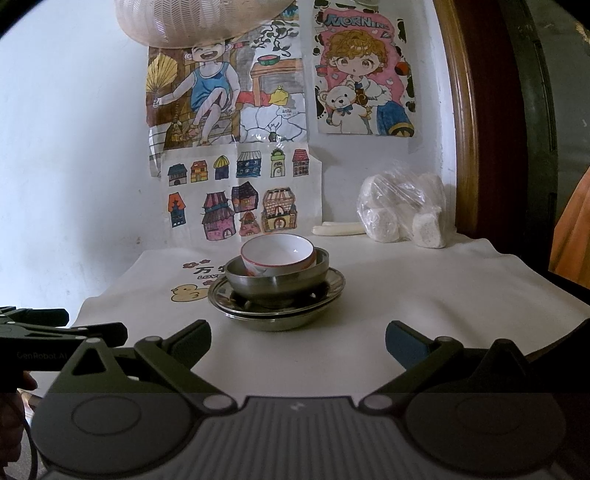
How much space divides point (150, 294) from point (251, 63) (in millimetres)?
528

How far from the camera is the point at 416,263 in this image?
17.46 inches

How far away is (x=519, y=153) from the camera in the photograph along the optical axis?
0.503 m

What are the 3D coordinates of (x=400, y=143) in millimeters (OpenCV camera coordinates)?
(252, -279, 605)

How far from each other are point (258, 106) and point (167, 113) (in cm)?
21.3

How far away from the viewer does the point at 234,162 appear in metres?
0.574

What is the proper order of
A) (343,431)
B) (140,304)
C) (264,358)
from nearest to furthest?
(343,431) → (264,358) → (140,304)

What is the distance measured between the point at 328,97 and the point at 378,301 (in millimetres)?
476

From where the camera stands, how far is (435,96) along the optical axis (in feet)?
1.878

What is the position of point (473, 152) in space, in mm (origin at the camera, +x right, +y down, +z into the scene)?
(402, -237, 502)

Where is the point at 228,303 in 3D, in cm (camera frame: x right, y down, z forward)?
(-7.8, 5.3, 29.4)

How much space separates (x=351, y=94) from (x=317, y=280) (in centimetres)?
49.4

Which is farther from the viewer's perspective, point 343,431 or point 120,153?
point 120,153

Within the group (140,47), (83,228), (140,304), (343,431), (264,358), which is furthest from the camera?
(83,228)

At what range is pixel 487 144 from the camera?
486 millimetres

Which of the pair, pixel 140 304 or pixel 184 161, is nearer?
pixel 140 304

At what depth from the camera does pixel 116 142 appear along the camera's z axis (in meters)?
0.513

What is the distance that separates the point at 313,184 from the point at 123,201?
1.531 feet

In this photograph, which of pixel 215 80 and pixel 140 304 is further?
pixel 215 80

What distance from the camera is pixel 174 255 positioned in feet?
1.835

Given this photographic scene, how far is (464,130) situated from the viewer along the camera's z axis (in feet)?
1.660

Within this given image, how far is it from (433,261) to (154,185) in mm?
613

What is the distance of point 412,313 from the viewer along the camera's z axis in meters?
0.299
